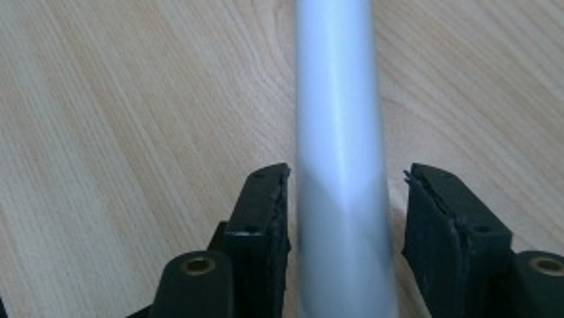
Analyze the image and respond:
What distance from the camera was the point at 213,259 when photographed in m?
0.07

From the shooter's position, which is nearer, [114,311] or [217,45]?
[114,311]

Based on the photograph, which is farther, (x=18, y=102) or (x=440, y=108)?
(x=18, y=102)

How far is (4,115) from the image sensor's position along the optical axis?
156 millimetres

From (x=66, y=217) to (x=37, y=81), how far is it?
0.06m

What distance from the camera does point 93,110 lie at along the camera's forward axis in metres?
0.15

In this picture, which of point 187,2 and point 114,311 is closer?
point 114,311

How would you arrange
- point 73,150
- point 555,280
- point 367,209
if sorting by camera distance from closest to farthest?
point 555,280 < point 367,209 < point 73,150

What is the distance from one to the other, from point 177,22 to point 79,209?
7.5 centimetres

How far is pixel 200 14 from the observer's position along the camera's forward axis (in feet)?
0.52

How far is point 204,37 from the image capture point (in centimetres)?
15.5

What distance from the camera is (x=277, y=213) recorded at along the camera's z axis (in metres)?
0.08

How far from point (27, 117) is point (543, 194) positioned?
6.80 inches

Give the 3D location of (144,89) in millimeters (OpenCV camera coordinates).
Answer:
(-48, -24, 151)

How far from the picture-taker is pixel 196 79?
149mm

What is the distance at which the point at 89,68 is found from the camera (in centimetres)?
15.8

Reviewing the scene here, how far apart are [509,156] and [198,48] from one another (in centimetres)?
11.1

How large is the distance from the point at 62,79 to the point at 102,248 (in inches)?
2.60

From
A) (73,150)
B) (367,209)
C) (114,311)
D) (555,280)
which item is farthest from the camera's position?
(73,150)

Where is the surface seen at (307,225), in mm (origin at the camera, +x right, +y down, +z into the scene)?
(6, 15, 93)

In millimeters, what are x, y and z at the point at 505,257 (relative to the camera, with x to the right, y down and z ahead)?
(37, 17, 66)

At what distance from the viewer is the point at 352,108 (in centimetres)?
9.5

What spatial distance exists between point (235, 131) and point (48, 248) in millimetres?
69
